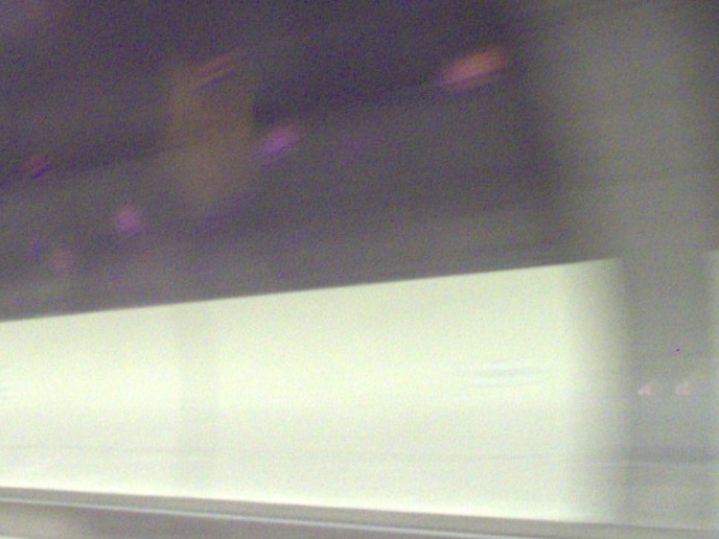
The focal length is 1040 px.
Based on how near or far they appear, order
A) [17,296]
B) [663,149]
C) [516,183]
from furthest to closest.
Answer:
[17,296] → [516,183] → [663,149]

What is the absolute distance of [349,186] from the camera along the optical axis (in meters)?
13.8

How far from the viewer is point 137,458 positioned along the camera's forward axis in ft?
53.8

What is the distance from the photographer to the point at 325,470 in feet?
47.3

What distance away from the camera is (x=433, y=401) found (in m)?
13.8

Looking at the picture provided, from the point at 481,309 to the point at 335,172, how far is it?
2.52 meters

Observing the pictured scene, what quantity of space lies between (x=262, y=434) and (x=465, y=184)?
4714mm

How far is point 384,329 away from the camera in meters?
14.2

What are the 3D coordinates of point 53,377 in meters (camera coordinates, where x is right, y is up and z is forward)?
(-5.37, -1.82, 17.77)

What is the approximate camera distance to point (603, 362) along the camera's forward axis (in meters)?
12.7

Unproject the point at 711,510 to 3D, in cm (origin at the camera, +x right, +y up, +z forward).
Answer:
(373, -255, 1173)

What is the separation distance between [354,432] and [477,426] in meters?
1.79

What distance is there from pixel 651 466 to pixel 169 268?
7.50 meters

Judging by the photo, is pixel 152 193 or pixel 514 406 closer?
pixel 514 406

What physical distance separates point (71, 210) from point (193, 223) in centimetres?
241

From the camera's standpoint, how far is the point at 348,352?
47.7 ft

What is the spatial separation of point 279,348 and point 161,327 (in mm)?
2279

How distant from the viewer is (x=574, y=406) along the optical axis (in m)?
12.8

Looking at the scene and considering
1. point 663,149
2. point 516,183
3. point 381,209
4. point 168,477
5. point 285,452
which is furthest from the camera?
point 168,477

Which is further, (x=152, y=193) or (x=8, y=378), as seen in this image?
(x=8, y=378)

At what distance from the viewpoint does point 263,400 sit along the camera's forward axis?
15280 mm

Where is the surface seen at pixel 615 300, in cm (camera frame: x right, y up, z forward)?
(287, -38, 1261)

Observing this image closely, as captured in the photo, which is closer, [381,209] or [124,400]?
[381,209]
